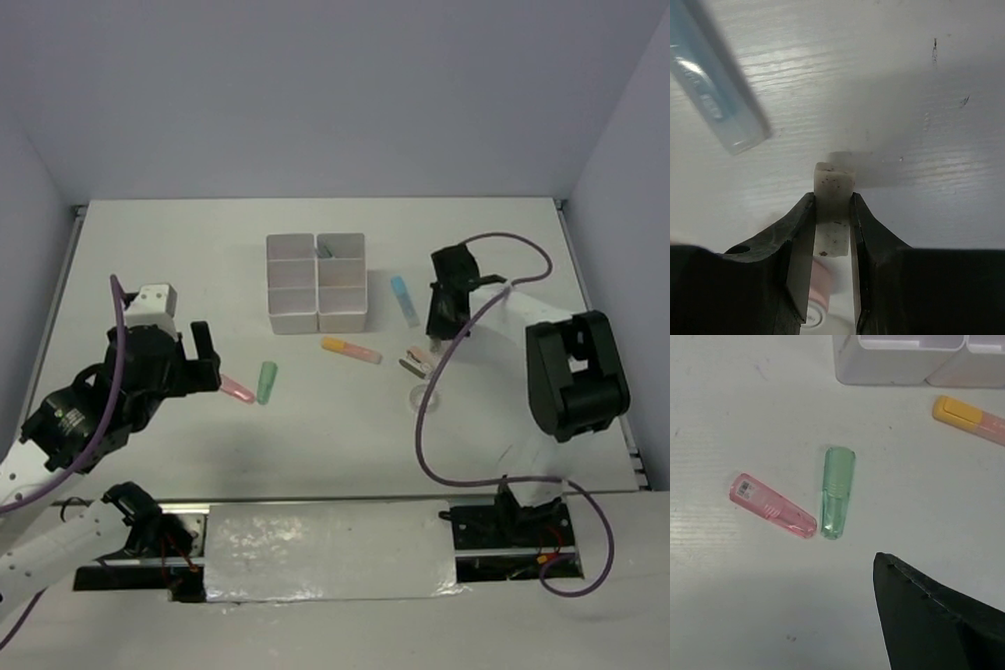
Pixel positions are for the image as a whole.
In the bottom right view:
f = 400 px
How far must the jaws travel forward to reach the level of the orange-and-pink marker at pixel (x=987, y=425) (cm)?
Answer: It's 23.7 centimetres.
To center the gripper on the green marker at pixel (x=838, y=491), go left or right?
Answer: Right, that's it.
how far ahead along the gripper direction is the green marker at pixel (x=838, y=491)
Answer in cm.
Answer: 16.7 centimetres in the pointing direction.
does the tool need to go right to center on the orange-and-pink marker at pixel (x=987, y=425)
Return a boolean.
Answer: true
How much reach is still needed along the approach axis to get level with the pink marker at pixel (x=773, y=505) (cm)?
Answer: Approximately 15.1 centimetres.
